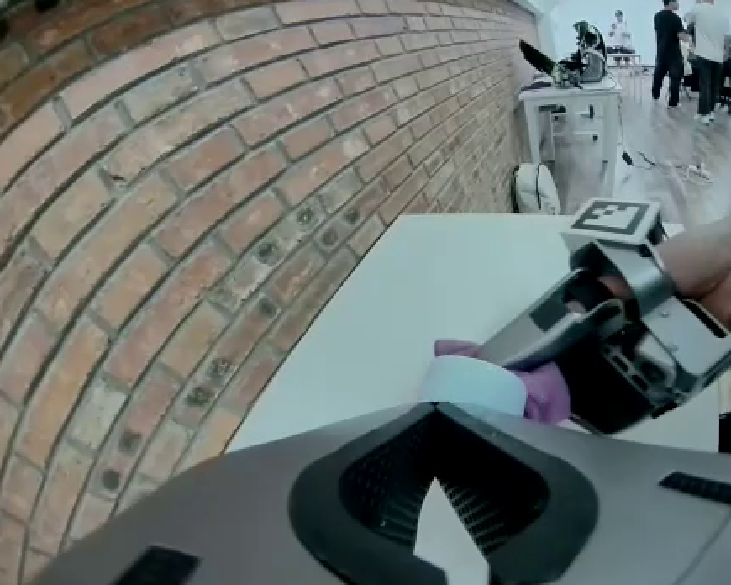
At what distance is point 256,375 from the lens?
43.5 centimetres

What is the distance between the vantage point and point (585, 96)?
0.842 m

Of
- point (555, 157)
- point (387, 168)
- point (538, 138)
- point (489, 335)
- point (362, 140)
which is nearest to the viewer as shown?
point (489, 335)

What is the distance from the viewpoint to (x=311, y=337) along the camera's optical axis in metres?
0.481

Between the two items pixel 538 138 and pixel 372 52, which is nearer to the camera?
pixel 372 52

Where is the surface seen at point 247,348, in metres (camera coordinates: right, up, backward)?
(-0.197, -0.092, -0.422)

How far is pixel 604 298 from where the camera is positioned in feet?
0.378

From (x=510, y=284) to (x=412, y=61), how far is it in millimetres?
699

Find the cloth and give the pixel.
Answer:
(550, 394)

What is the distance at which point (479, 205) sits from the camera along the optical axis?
3.183ft

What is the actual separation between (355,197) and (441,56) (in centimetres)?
66.2

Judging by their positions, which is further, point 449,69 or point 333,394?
point 449,69

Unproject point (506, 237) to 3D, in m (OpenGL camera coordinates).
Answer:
(0.258, 0.103, -0.416)

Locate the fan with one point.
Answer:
[476,384]

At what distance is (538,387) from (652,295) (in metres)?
0.089

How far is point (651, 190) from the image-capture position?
1.079 m

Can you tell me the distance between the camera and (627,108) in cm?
178.9

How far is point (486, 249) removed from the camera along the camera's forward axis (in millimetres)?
423

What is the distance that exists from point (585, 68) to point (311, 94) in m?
1.627
